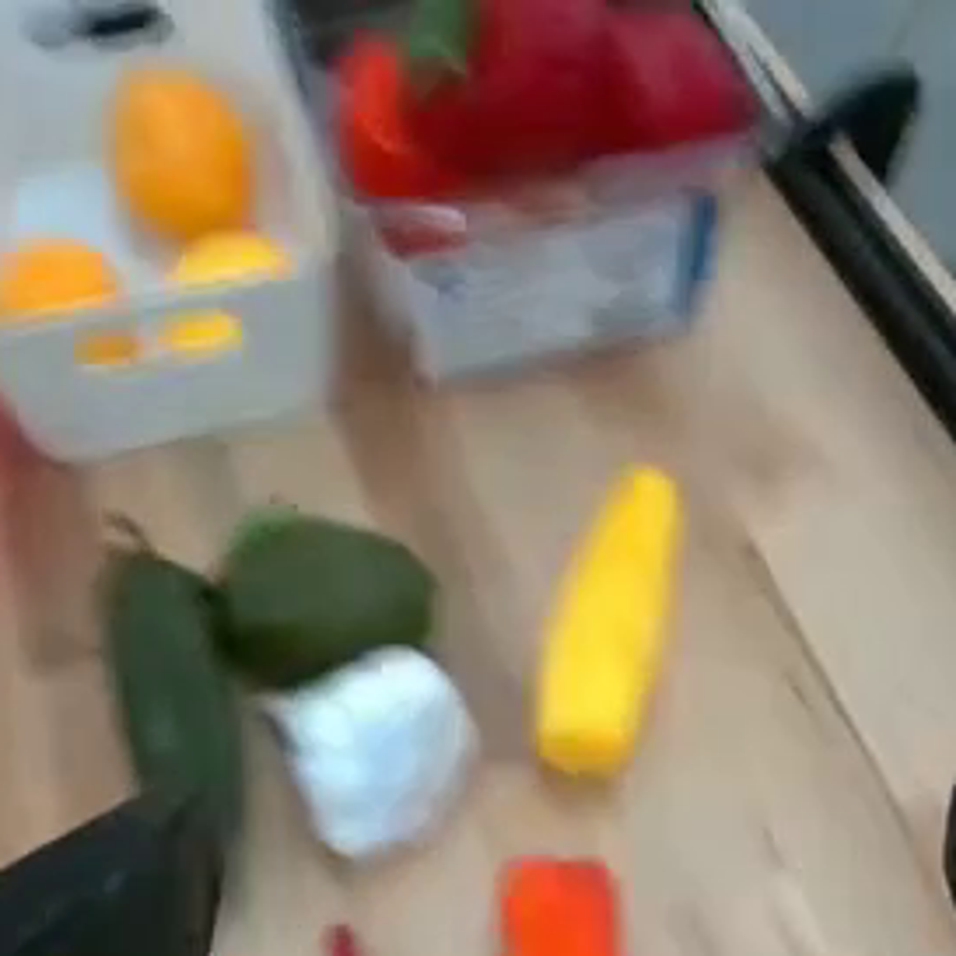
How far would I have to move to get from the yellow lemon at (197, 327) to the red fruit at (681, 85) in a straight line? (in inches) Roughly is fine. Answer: It's about 7 inches.
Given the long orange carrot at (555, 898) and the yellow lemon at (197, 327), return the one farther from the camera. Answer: The farther one is the yellow lemon.
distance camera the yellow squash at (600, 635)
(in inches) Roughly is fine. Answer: Looks like 14 inches.
